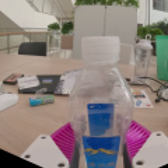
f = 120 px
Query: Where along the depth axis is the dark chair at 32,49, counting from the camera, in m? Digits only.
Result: 1.506
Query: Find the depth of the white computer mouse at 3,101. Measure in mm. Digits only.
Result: 321
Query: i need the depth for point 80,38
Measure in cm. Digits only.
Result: 288.8
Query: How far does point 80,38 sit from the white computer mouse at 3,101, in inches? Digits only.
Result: 111.4
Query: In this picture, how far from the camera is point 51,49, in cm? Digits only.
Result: 359.8
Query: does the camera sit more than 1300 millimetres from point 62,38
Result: yes
